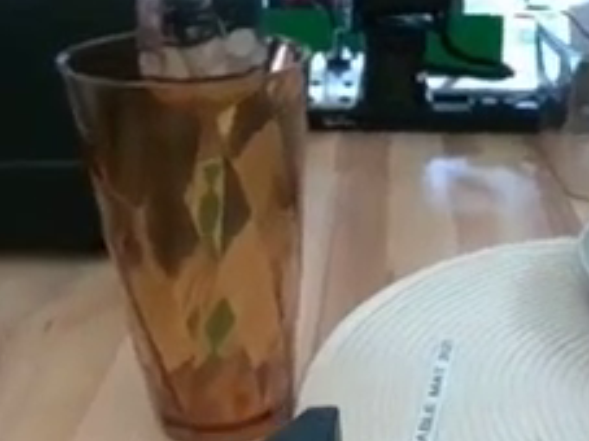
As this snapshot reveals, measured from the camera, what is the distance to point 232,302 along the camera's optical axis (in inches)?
13.33

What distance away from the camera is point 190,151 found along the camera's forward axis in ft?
1.00

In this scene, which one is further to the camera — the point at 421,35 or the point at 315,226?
the point at 421,35

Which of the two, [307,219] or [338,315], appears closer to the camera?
[338,315]

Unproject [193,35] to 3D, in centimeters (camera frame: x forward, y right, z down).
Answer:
(29.4, -3.2, -6.1)

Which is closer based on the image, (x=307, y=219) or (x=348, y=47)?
(x=307, y=219)

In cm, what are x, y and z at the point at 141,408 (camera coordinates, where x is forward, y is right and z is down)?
(39.4, -6.9, 8.7)

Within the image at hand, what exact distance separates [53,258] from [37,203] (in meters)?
0.04

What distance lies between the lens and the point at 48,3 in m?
0.49

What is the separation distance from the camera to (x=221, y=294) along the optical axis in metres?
0.34

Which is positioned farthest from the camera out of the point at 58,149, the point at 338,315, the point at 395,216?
the point at 395,216

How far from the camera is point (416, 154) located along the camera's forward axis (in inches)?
27.90

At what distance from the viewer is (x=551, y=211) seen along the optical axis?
58.6 cm

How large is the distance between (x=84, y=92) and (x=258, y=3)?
0.07 meters

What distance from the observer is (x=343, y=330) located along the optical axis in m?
0.45

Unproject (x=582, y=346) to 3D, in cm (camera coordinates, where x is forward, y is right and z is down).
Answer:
(42.0, 15.0, 6.5)

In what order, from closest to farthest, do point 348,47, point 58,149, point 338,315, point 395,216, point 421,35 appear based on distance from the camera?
point 338,315
point 58,149
point 395,216
point 421,35
point 348,47

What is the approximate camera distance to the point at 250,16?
0.30 metres

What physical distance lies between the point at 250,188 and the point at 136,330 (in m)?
0.09

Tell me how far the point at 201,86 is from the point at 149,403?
0.560 ft

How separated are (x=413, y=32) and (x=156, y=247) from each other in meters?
0.47

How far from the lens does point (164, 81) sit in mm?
295

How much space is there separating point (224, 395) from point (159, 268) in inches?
2.61
